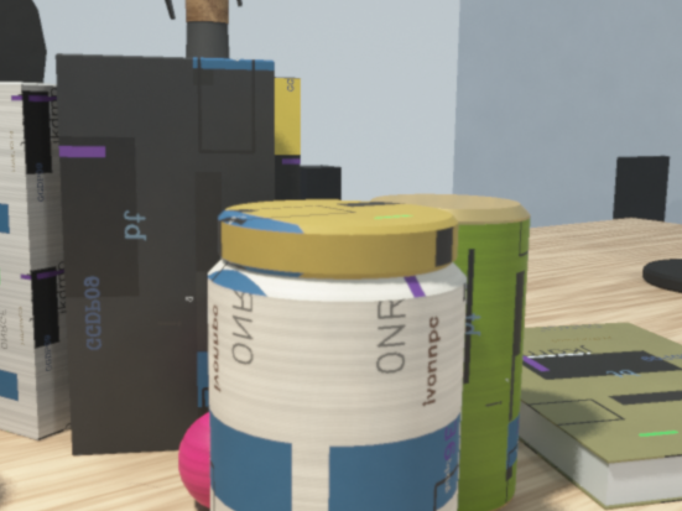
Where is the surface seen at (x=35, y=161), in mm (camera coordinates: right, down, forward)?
(-137, -42, 397)

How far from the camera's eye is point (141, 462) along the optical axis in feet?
1.286

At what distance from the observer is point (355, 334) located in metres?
0.242

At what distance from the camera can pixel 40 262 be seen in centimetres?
40.5

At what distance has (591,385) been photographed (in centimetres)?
44.2

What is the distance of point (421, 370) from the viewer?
25.2cm

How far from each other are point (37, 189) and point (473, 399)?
0.217 m

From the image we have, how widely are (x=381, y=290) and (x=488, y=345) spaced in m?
0.093

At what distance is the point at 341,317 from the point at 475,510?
5.21 inches

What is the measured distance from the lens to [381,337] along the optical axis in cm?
24.4

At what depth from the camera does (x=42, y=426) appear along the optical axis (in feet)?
1.362

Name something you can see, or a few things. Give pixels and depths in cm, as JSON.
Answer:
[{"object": "book", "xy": [676, 421], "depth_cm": 39.1}, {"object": "box", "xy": [150, 230], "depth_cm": 38.6}, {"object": "jar", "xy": [334, 385], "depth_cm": 24.4}]

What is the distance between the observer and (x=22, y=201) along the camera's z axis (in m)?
0.397

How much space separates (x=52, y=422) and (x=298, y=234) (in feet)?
0.768

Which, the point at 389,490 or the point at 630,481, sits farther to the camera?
the point at 630,481

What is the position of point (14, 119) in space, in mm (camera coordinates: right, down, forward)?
(-144, -60, 393)
